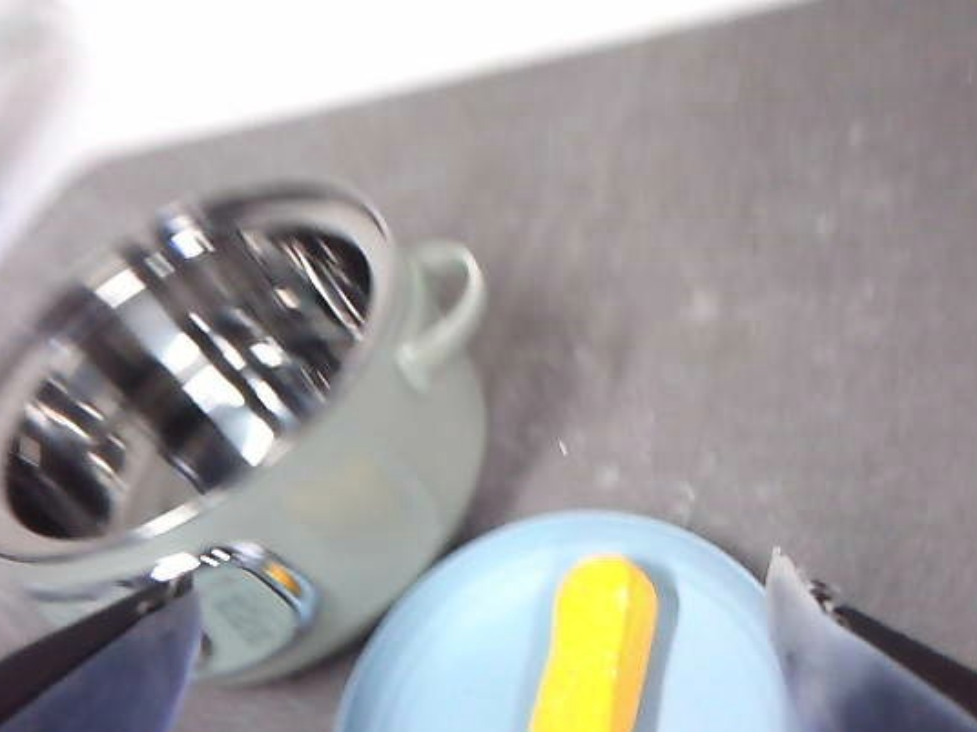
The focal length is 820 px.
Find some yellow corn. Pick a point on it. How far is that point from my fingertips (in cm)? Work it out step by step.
Where the fingertips would meet: at (489, 592), depth: about 13.4 cm
Yellow corn: at (607, 601), depth: about 33.5 cm
Ahead = object depth - fingertip depth = 33.5 - 13.4 = 20.1 cm
Right of the fingertips: about 4.8 cm
Down from the fingertips: about 4.2 cm
Total distance = sqrt(ahead^2 + right^2 + down^2) = sqrt(20.1^2 + 4.8^2 + 4.2^2) = 21.1 cm
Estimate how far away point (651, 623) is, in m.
0.341
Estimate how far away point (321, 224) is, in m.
0.436
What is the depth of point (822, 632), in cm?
11.0
